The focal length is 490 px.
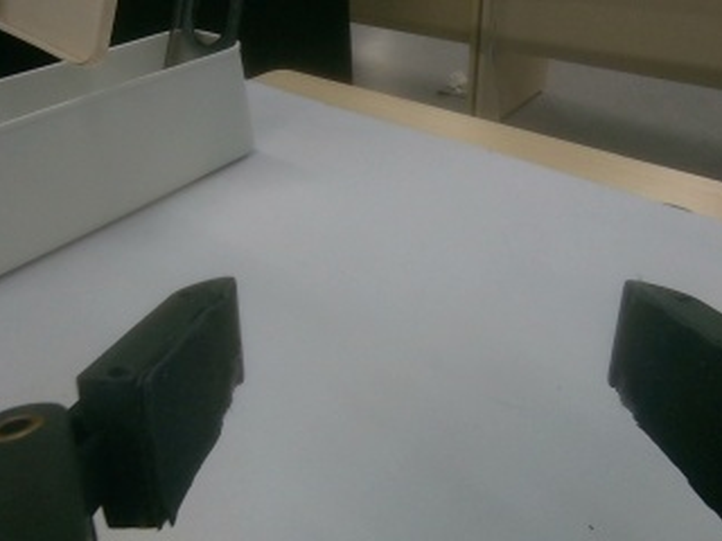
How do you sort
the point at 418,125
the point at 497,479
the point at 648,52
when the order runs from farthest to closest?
1. the point at 648,52
2. the point at 418,125
3. the point at 497,479

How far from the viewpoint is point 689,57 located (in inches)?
53.36

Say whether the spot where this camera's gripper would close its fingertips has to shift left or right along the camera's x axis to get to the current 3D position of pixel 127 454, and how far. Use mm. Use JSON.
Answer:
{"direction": "left", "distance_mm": 45}

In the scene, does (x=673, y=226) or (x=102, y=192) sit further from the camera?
(x=102, y=192)

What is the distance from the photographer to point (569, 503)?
19.7cm

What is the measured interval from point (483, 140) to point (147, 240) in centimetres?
32.7

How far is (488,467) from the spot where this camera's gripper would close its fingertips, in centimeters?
13.5

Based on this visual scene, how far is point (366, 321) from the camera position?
285mm

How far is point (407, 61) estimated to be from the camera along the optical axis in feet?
8.674

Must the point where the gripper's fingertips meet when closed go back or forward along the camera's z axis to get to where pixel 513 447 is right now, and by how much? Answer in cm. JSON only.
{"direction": "forward", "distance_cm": 10.6}

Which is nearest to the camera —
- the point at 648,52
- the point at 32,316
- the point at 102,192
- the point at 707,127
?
the point at 32,316

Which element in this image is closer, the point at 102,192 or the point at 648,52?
the point at 102,192

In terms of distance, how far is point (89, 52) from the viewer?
302 millimetres

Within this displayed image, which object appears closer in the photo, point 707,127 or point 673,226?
point 673,226

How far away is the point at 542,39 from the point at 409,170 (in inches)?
59.50

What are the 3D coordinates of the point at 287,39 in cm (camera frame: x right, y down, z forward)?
(-17.2, -54.8, 116.7)

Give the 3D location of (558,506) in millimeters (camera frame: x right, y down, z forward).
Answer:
(81, 97, 196)

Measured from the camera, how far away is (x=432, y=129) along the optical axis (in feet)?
1.722

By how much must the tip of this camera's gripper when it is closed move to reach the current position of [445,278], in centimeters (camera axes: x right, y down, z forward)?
(4.0, -0.2, 19.6)

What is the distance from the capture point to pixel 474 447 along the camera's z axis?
220 mm

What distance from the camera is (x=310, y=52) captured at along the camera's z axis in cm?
123.4

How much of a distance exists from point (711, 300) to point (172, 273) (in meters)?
0.332

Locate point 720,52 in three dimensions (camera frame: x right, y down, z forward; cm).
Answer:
(99.5, -60.2, 130.1)

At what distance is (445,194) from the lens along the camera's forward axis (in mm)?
379

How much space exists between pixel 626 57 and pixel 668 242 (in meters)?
1.461

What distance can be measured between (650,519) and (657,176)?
320 millimetres

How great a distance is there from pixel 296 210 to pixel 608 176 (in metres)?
0.271
